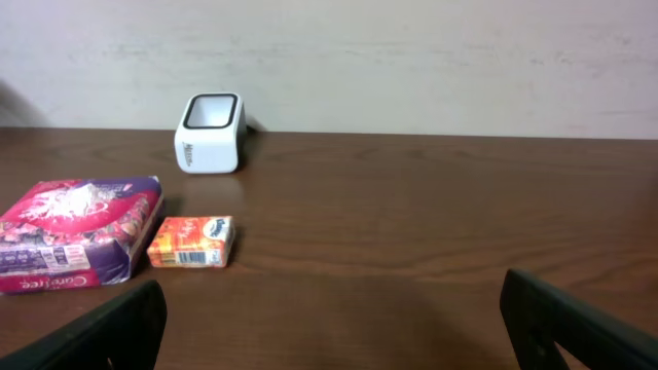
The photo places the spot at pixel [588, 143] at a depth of five hundred fifty-one millimetres.
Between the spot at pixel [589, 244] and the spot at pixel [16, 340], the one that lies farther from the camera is the spot at pixel [589, 244].
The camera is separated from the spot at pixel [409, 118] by five hundred seventy-nine millimetres.
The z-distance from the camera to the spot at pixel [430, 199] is four hundred twenty millimetres.
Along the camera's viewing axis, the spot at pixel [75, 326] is seventy millimetres out.
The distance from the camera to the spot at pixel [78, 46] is five hundred sixty-eight millimetres.
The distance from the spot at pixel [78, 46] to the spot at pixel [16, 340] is five hundred six millimetres.
